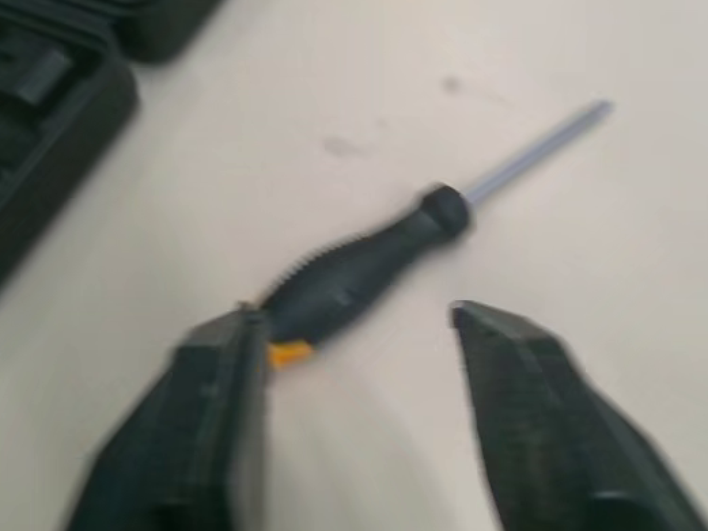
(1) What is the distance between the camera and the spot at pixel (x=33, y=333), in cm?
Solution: 18.8 centimetres.
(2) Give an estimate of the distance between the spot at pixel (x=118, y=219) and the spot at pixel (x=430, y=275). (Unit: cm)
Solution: 12.2 centimetres.
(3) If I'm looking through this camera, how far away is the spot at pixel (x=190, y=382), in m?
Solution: 0.067 metres.
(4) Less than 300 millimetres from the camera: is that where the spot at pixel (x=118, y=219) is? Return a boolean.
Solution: True
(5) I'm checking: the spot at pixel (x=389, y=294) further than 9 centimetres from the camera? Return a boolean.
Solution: True
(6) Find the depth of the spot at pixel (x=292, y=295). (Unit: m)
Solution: 0.163 metres.
